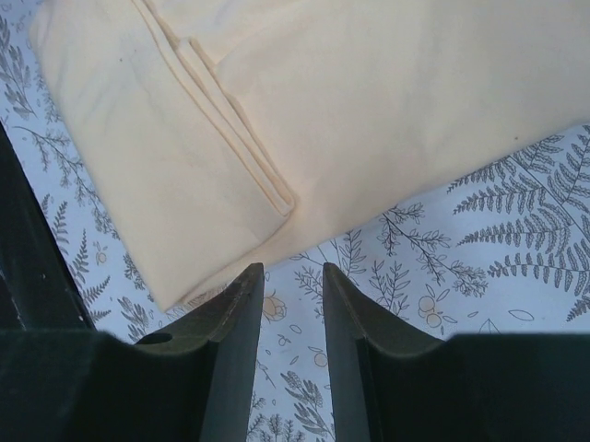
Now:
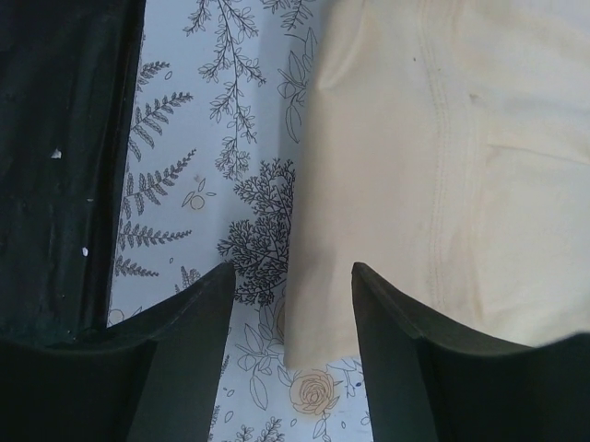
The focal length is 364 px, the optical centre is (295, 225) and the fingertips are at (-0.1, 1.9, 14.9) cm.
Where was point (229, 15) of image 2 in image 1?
[54, 143]
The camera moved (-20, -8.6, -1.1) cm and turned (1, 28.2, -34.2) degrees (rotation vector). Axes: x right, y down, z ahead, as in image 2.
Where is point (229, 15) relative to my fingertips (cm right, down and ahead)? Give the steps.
In image 1: (54, 143)
Lens distortion: small
Corrected for the turn = (54, 143) rotated by (-1, -28.2, 34.2) degrees = (-170, -163)
Disparity in x = -170 − 229 = -399 px
Pixels from centre = -170 − 295 = -465 px
Depth = (focal length × move right − pixels from centre × move ahead) ÷ disparity = (364 × (-20) − (-465) × (-1.1)) ÷ (-399) = (-7280 − 511.5) ÷ (-399) = -7791.5 ÷ (-399) = 19.5 cm
Right of the camera ≈ -3.6 cm
Down from the camera ≈ -11.4 cm
From the fingertips = (right, down, depth) − fingertips = (-3.6, -11.4, 19.5) − (-0.1, 1.9, 14.9) = (-3.5, -13.3, 4.6) cm
Between the fingers? no
